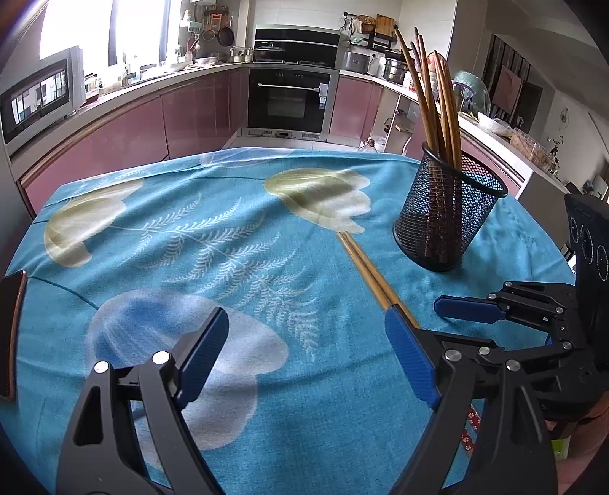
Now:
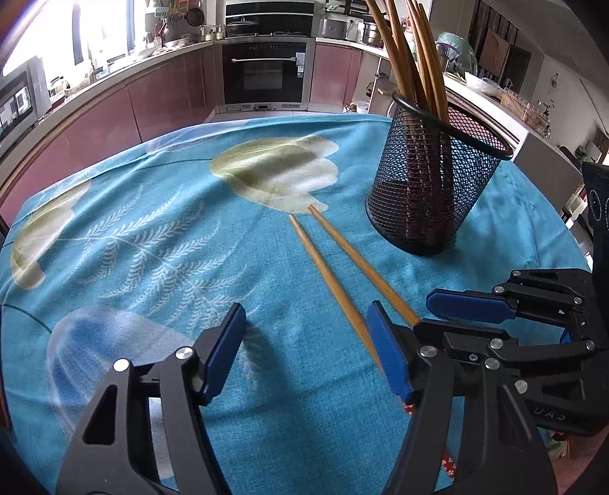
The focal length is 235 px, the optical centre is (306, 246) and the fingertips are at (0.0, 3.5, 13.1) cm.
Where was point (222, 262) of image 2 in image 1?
[284, 263]
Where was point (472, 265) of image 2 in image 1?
[476, 282]
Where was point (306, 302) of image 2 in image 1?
[352, 297]
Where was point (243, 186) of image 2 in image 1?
[296, 206]
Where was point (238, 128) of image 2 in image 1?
[285, 155]
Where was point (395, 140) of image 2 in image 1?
[420, 181]
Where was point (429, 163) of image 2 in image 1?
[445, 200]
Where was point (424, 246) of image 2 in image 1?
[438, 264]
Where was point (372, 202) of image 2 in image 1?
[399, 228]
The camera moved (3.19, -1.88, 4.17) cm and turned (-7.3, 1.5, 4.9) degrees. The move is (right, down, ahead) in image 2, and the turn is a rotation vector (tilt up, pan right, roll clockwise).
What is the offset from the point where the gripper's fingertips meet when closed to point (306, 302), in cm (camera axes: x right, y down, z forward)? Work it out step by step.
In image 1: (352, 297)
Lens distortion: small
Without the rotation = (352, 297) rotated by (7.3, -1.5, -4.9) degrees = (348, 262)
Shift in x = 348 - 306 = 42 px
Pixels from centre = 348 - 306 = 42 px
Depth = (focal length * move right - pixels from centre * move ahead) / shift = (235 * 3.19 - 42 * 4.17) / 42 = (749.65 - 175.14) / 42 = 574.51 / 42 = 13.7 cm
Right of the camera = (x - centre x) * depth / focal length = (306 - 306) * 13.7 / 235 = 0.0 cm
Down from the camera = (y - centre y) * depth / focal length = (302 - 246) * 13.7 / 235 = 3.3 cm
Offset = (right, down, depth) - fingertips = (0.0, 3.3, 13.7) - (0.0, 3.5, 13.1) = (0.0, -0.2, 0.6) cm
Between the fingers? maybe
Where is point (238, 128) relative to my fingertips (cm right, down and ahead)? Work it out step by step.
In image 1: (285, 155)
Lens distortion: too large to triangulate
Depth ~ 24.2 cm
Right of the camera ~ -8.0 cm
Down from the camera ~ -13.8 cm
Offset = (right, down, depth) - fingertips = (-8.0, -13.8, 24.2) - (0.0, 3.5, 13.1) = (-8.0, -17.3, 11.1) cm
Between the fingers? no
